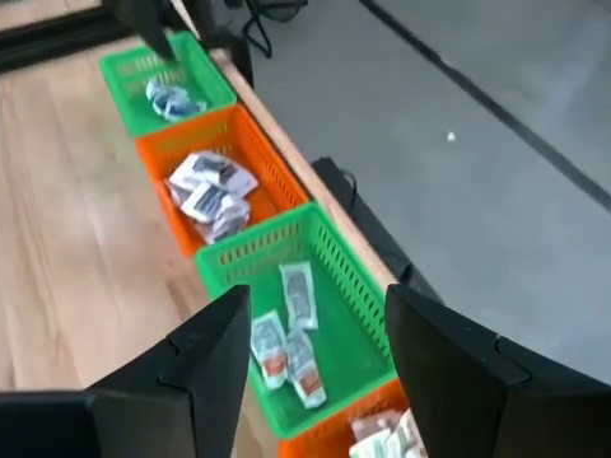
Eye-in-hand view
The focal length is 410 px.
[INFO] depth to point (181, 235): 0.340m
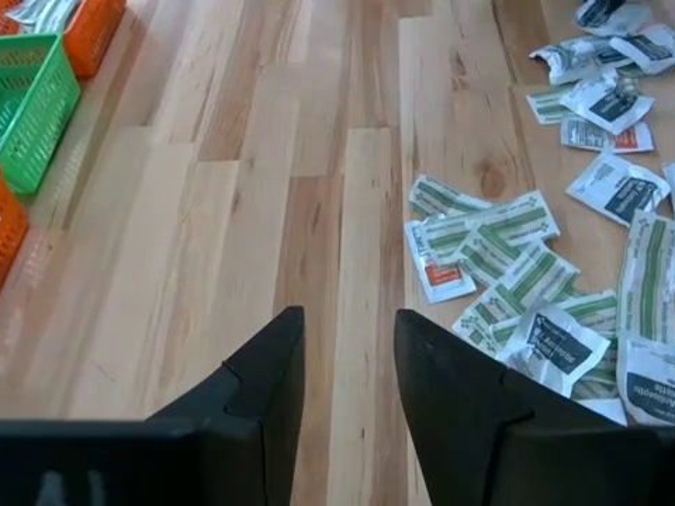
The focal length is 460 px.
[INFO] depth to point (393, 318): 0.294m
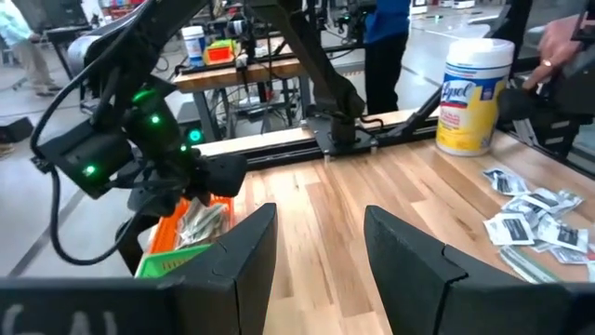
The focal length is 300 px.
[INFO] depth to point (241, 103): 2.928m
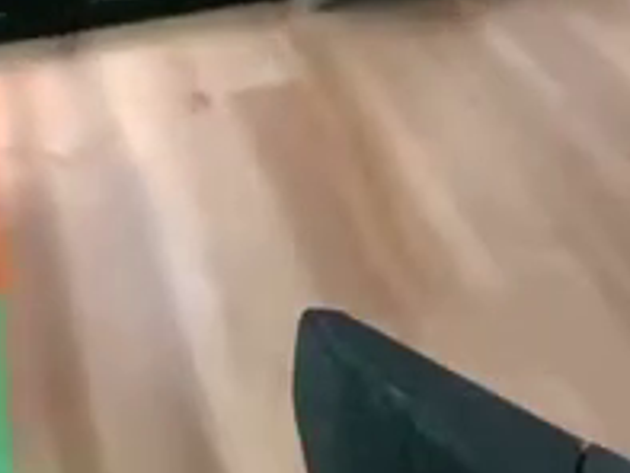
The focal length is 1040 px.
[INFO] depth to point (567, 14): 0.625m
